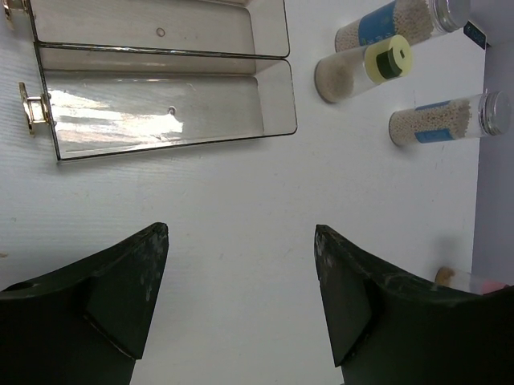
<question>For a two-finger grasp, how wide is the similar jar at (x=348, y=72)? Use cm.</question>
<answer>Something like 5.1 centimeters.</answer>
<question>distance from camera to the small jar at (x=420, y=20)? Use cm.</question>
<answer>Maybe 35.1 centimeters.</answer>
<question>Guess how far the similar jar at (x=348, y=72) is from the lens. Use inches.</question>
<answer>Close to 15.2 inches.</answer>
